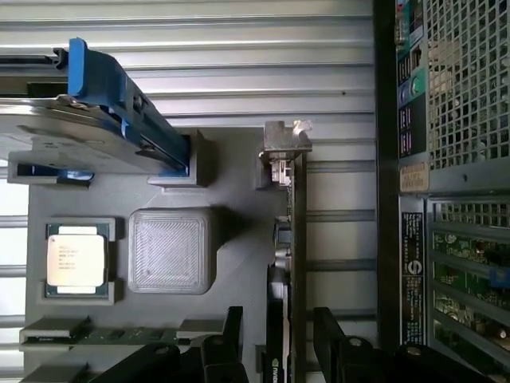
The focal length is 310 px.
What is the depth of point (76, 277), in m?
0.228
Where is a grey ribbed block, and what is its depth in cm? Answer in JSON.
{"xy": [169, 250], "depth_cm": 10.4}
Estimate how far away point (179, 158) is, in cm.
19.6
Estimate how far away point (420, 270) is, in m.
0.230
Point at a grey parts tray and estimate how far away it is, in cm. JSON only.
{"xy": [239, 184], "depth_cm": 24.6}
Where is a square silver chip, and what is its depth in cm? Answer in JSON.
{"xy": [76, 258], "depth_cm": 22.9}
